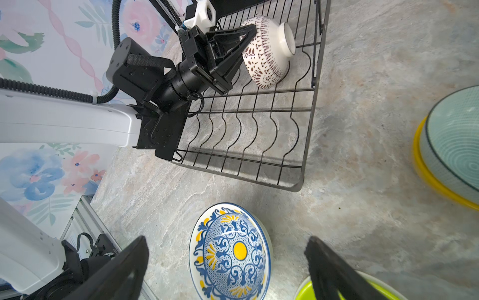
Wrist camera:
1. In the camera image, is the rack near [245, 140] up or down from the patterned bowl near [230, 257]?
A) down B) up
B
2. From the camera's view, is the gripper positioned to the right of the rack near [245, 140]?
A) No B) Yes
A
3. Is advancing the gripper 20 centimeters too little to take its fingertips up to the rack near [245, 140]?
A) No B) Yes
B
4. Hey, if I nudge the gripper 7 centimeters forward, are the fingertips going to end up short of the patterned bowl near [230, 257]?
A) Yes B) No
A
